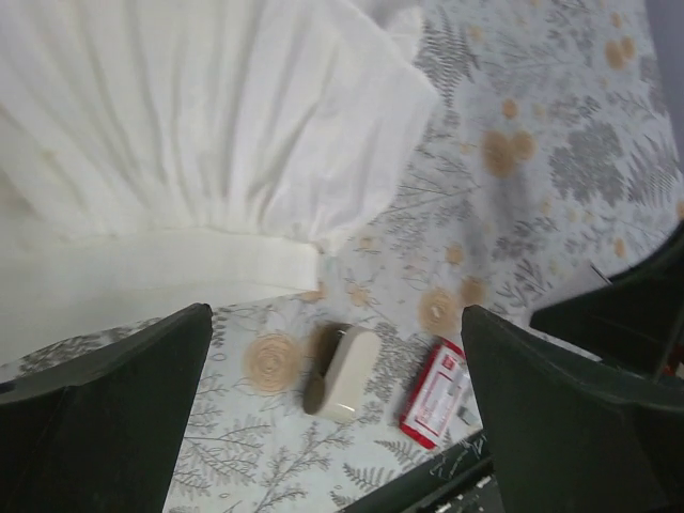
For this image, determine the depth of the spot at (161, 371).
About 111 millimetres.
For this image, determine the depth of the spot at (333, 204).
About 262 millimetres.
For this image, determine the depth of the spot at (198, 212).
About 229 millimetres.
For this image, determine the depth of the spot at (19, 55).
About 191 millimetres.
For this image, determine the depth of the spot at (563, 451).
About 82 millimetres.
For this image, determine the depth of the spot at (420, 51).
About 368 millimetres.
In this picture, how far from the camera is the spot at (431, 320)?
The depth is 343 millimetres.
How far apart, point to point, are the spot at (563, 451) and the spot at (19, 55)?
I get 260 millimetres.
